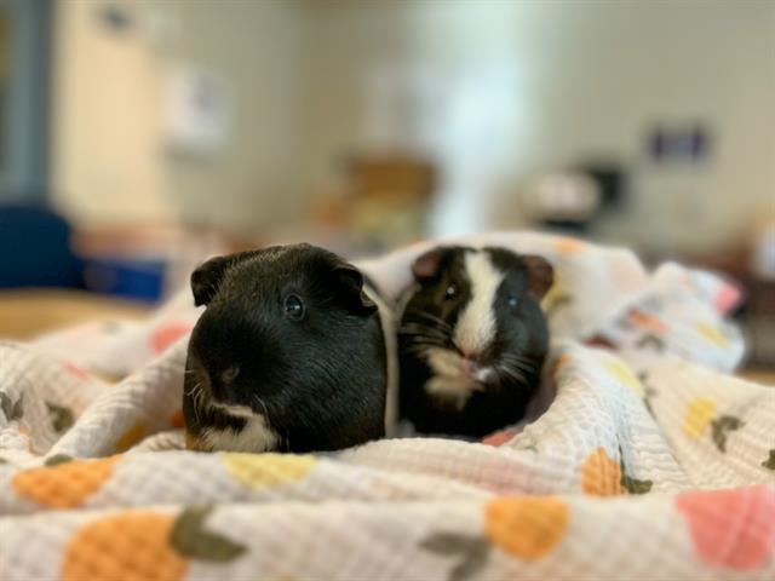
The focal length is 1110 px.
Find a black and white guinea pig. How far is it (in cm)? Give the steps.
Location: (282, 354)
Opposite edges: (282, 448), (285, 247)
Size in the image = √((285 - 282)² + (448 - 247)²) = 201 px
Actual size ≈ 10.0 cm
Distance from the camera = focal length × actual size / size in the image = 1110 × 10.0 / 201 = 55.2 cm
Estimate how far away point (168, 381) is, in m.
0.626
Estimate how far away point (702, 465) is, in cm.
61.2
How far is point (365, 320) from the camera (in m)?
0.584
